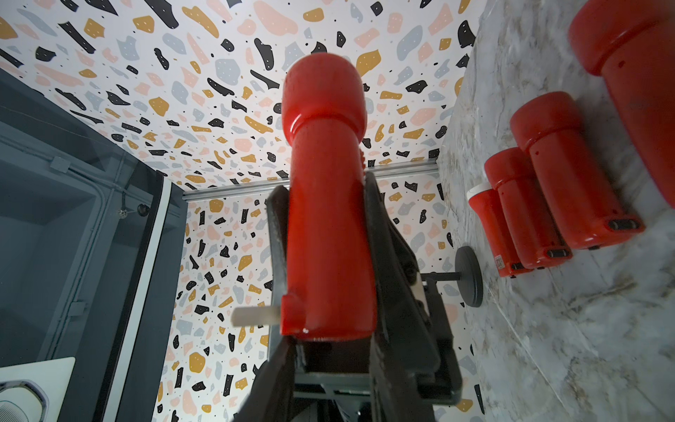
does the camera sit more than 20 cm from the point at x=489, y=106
Yes

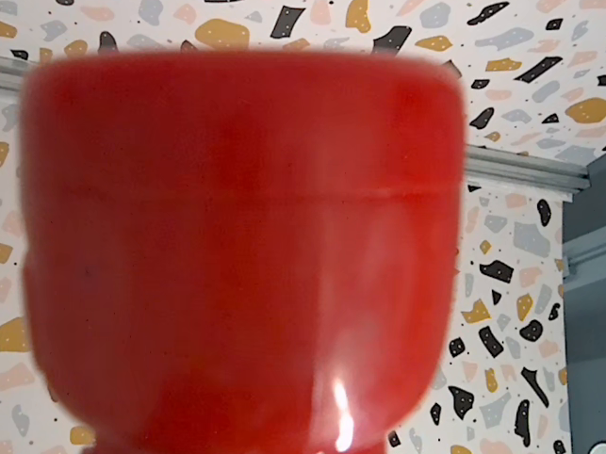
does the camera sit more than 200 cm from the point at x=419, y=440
No

